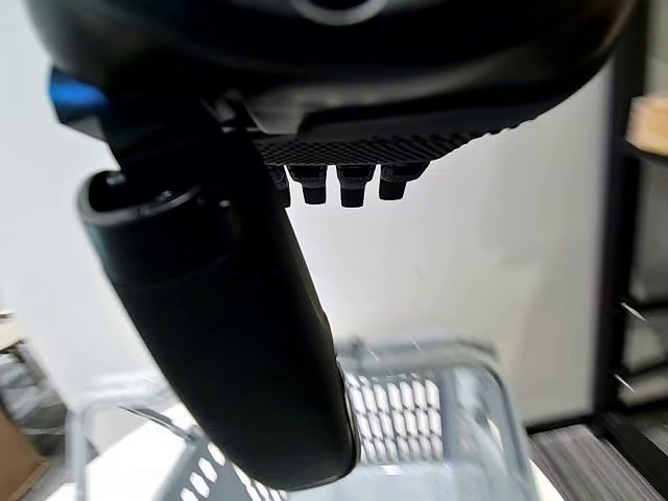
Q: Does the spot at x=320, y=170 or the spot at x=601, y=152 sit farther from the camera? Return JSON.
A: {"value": "spot at x=601, y=152"}
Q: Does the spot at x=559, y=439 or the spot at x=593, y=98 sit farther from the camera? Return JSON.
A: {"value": "spot at x=559, y=439"}
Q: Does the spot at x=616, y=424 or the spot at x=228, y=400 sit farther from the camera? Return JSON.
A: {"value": "spot at x=616, y=424"}
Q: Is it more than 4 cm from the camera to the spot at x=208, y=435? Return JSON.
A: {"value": true}
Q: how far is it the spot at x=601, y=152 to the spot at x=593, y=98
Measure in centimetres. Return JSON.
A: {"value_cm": 9.7}
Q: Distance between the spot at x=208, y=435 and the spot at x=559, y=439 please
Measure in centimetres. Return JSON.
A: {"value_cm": 99.2}
